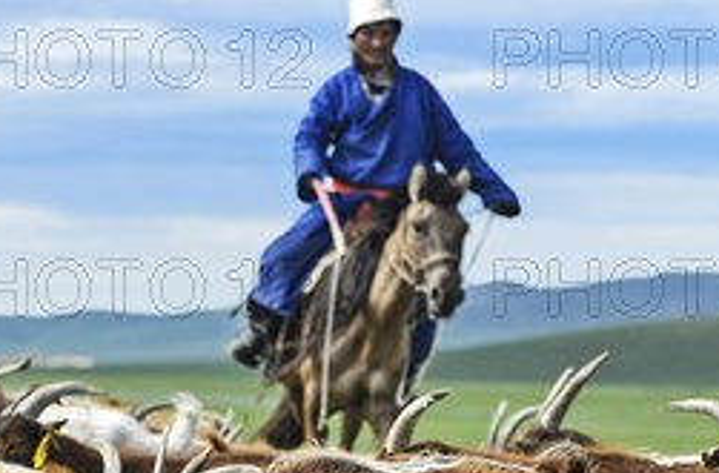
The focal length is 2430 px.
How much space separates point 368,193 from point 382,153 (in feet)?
1.15

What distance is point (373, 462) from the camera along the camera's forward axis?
30.6ft

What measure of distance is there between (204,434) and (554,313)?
191 inches

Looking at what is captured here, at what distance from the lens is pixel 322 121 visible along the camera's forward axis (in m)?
18.1

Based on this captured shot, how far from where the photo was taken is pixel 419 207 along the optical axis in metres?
16.8

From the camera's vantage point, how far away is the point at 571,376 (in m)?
14.8

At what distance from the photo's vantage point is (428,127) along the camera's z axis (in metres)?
18.1

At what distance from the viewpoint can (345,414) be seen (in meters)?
17.8

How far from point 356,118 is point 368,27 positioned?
67cm

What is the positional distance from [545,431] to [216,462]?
3.06m

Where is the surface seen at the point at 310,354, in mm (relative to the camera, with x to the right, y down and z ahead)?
(-351, 848, 17588)

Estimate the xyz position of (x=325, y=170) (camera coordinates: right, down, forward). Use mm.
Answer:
(-256, -489, 18147)

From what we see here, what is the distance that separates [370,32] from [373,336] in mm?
2291

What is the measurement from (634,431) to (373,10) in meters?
51.9

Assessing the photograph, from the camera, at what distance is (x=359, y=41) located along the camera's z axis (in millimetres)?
17975

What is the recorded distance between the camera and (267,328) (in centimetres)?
1822

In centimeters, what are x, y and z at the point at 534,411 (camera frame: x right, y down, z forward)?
(113, 113, 1580)

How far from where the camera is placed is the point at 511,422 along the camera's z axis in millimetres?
14749
